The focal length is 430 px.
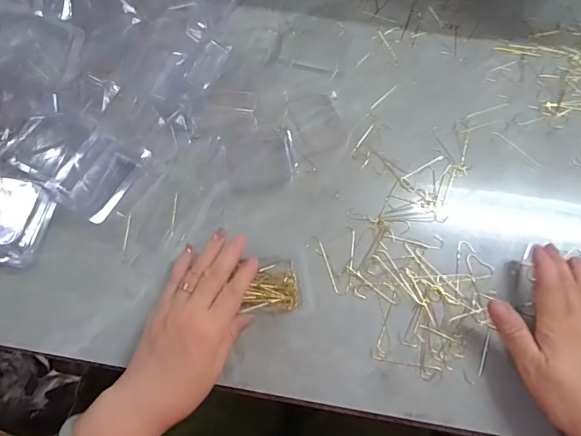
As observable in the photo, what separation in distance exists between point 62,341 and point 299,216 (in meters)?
0.254

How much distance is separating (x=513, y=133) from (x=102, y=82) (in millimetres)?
466

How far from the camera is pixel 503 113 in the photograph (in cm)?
50.6

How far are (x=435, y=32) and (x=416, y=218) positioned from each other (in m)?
0.268

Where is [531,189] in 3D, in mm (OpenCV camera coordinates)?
(255, -33, 479)

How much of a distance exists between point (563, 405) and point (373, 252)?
7.09 inches

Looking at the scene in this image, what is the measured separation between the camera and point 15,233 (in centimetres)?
40.3

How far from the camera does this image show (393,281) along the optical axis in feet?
1.399

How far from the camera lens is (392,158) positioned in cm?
47.4

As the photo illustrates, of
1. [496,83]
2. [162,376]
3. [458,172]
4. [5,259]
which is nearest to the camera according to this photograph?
[162,376]

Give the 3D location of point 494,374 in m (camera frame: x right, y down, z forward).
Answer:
(0.176, 0.134, 0.407)

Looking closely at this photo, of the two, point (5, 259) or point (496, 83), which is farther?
point (496, 83)

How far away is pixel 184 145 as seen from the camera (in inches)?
18.28

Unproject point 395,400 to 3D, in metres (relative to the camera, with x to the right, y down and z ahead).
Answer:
(0.088, 0.154, 0.394)

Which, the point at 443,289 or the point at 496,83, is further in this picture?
the point at 496,83

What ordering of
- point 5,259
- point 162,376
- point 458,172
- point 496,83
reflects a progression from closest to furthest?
point 162,376 < point 5,259 < point 458,172 < point 496,83

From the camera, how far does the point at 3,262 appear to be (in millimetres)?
399

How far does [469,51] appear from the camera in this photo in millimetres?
542

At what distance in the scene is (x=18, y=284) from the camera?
400 millimetres

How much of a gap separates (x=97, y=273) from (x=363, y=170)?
0.295m

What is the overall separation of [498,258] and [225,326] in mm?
278

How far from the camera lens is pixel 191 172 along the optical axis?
45.3 cm

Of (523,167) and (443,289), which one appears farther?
(523,167)
